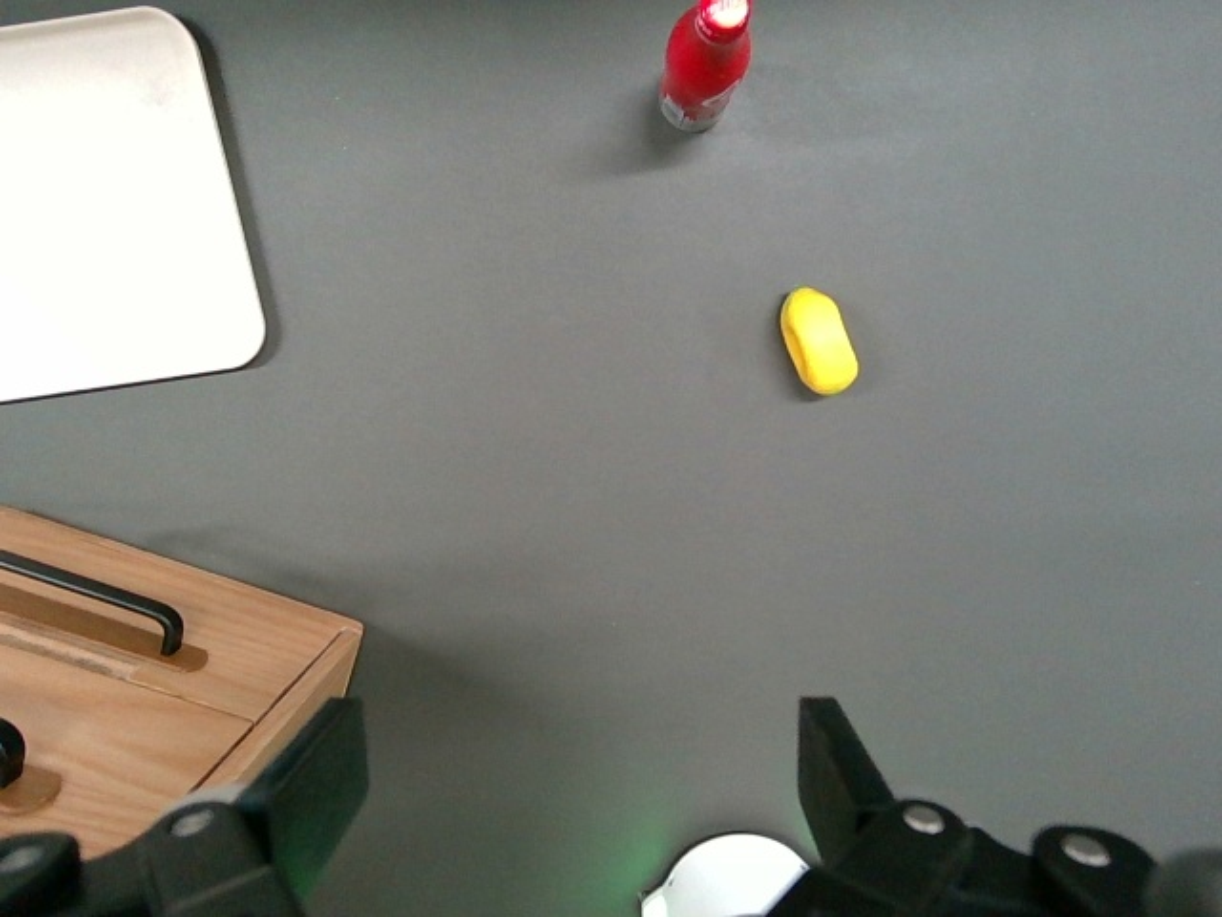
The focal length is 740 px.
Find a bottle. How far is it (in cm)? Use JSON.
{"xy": [711, 39], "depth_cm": 40.8}
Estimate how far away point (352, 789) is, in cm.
13.5
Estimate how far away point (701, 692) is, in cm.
66.5
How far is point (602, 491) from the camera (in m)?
0.623
